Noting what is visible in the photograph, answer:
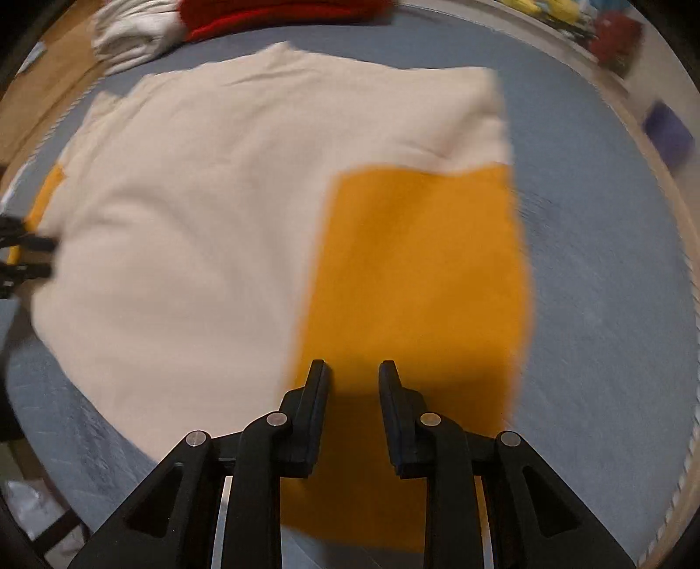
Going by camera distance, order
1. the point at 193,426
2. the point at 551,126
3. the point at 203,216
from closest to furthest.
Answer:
the point at 193,426, the point at 203,216, the point at 551,126

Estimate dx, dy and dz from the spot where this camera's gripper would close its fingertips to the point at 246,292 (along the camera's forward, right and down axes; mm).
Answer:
(48, -73, -39)

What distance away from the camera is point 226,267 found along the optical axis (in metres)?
0.18

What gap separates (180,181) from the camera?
19.0cm

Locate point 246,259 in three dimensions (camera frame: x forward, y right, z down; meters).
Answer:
(0.180, -0.074, -0.026)

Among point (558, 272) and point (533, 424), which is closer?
point (533, 424)

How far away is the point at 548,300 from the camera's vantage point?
206 millimetres

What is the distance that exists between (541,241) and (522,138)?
15.9cm

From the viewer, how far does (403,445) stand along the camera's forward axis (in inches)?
2.61

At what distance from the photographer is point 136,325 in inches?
6.67

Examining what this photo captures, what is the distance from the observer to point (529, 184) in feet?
0.76

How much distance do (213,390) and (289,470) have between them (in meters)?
0.13

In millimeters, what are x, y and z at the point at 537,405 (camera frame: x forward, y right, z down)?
(176, 158, 93)

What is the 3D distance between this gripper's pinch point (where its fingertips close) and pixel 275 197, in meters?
0.14

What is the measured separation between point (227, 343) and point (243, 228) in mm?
84

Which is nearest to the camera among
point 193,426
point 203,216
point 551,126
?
point 193,426

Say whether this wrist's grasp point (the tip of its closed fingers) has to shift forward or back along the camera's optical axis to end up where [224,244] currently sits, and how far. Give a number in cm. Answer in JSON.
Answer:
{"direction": "forward", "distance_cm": 5.2}

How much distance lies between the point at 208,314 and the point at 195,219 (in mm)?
77

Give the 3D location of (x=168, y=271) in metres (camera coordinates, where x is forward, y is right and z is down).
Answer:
(0.179, -0.145, -0.020)

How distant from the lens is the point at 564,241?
0.730 feet

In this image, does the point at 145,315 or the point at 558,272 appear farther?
the point at 558,272

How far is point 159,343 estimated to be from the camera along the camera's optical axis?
0.550 feet

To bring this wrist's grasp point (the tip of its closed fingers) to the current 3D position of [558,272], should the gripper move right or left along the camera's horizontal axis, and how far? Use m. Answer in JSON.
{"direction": "right", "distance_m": 0.211}

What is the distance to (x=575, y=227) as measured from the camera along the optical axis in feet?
0.73

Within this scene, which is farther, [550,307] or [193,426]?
[550,307]

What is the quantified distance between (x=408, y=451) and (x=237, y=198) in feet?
0.65

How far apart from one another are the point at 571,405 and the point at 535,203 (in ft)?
0.68
